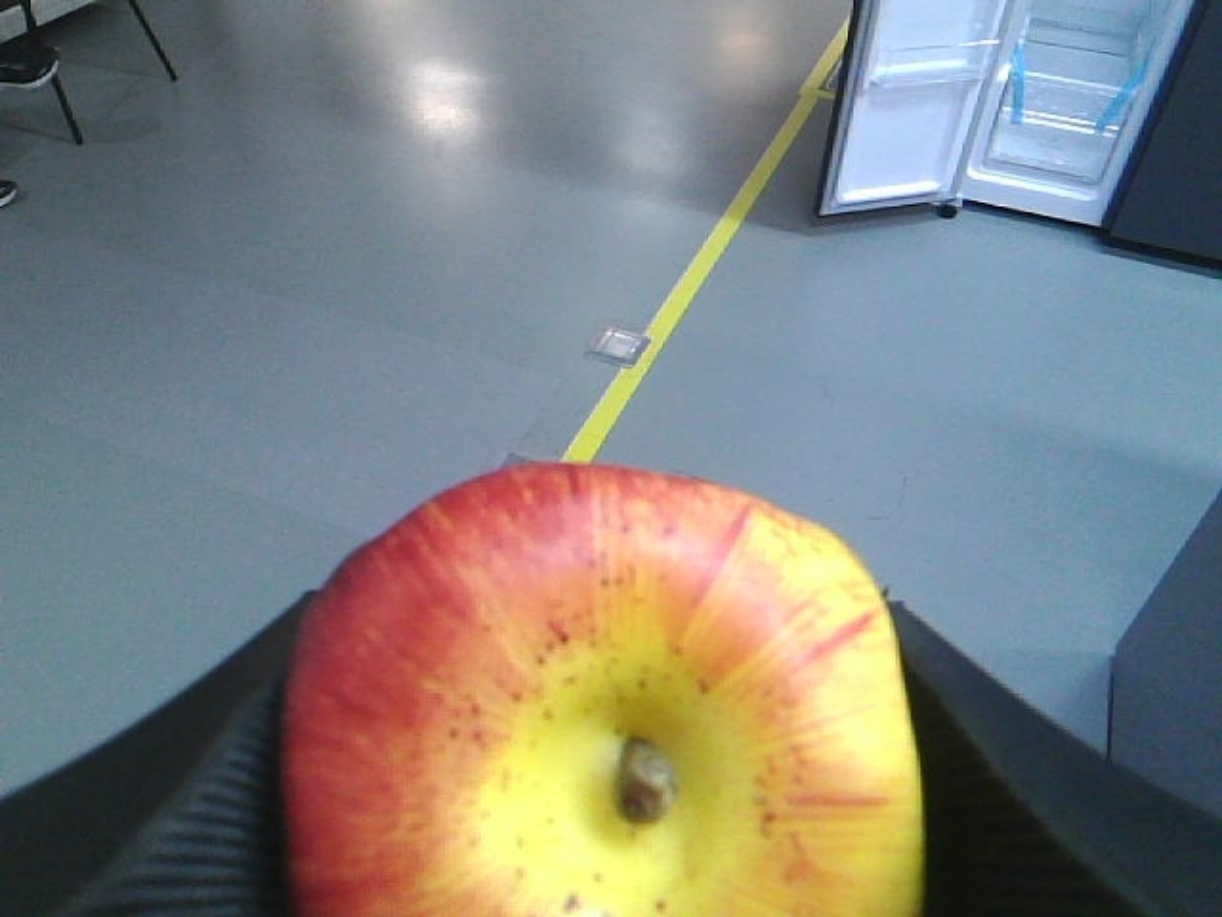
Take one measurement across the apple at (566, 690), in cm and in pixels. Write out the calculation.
Actual size ≈ 6.1 cm
Edges: (287, 690), (904, 690)
Size in pixels = 904 - 287 = 617 px
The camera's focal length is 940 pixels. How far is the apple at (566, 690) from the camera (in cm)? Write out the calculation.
Distance from the camera = focal length * actual size / size in pixels = 940 * 6.1 / 617 = 9.3 cm
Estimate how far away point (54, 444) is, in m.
1.820
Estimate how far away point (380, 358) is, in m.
2.019
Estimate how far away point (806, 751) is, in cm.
9.0
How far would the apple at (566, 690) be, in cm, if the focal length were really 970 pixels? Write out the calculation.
Distance from the camera = focal length * actual size / size in pixels = 970 * 6.1 / 617 = 9.6 cm
